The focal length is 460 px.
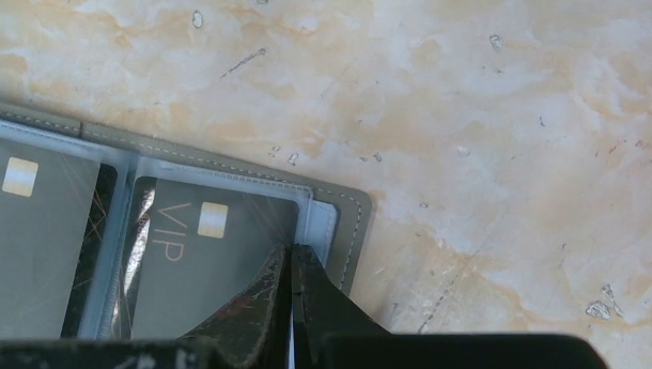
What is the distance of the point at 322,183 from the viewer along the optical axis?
15.8 cm

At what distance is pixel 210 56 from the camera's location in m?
0.158

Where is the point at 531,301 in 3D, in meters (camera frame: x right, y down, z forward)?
(0.069, 0.039, 0.158)

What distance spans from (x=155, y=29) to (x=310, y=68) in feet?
0.183

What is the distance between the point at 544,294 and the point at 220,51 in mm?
137

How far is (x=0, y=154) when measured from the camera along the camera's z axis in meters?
0.139

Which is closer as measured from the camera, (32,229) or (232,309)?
(232,309)

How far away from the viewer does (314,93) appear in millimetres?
158

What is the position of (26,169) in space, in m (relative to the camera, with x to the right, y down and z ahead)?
(-0.094, -0.005, 0.140)

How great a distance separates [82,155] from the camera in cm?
14.3

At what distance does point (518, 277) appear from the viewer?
158 millimetres

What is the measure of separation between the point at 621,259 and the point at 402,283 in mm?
73

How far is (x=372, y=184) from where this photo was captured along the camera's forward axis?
158 millimetres

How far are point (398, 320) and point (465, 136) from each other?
66 mm

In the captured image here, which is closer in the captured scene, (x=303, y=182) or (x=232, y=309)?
(x=232, y=309)

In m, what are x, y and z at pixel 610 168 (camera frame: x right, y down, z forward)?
(0.095, -0.005, 0.157)

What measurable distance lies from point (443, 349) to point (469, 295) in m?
0.133

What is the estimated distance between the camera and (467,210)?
0.517 feet

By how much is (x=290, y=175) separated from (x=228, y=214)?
2.5 cm

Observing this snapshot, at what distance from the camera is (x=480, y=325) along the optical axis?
0.518ft

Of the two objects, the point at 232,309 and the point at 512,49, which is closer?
the point at 232,309
